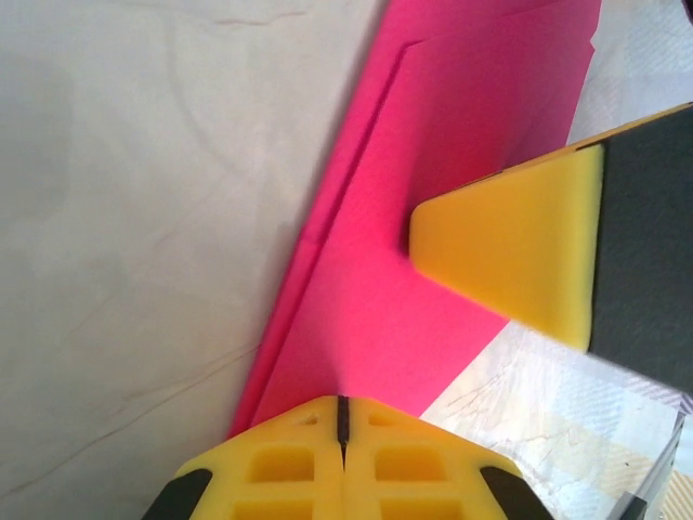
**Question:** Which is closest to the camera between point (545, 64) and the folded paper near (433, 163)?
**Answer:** folded paper near (433, 163)

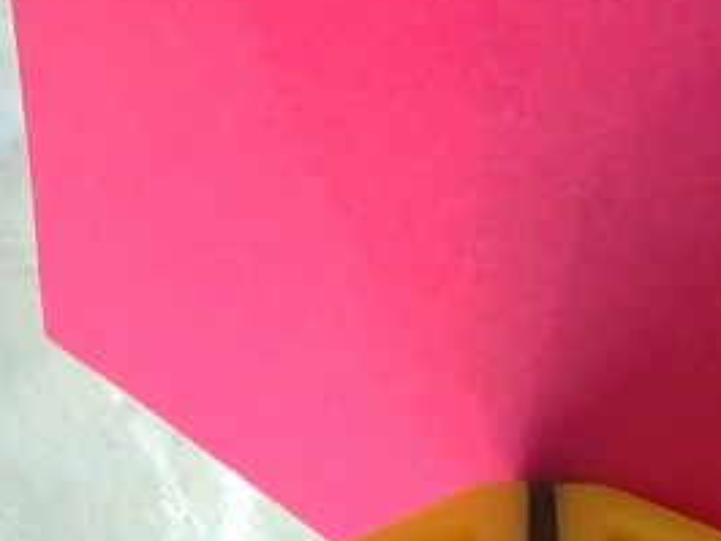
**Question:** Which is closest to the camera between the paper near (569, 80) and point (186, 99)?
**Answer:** paper near (569, 80)

